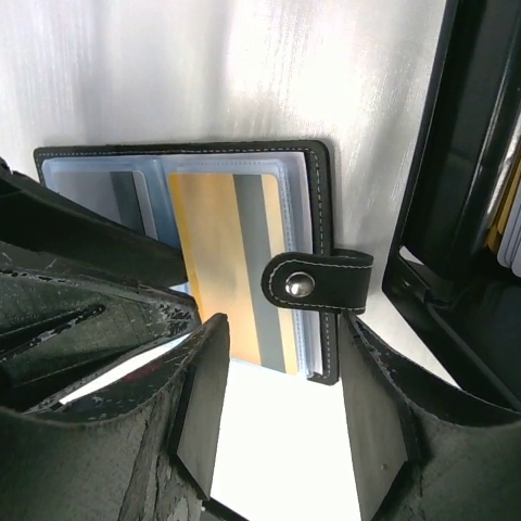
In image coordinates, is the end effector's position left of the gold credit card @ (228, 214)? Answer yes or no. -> no
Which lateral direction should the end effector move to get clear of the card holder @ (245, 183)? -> right
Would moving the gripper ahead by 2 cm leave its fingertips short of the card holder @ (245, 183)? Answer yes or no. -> yes
